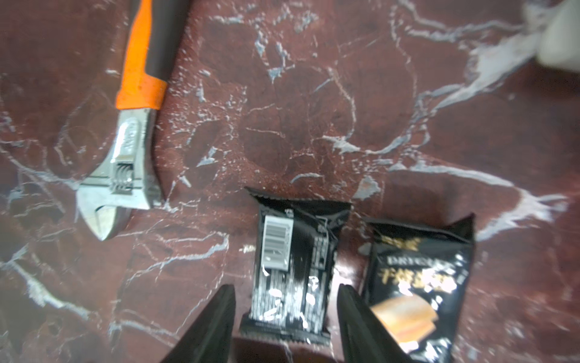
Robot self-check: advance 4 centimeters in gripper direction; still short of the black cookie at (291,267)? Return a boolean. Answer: False
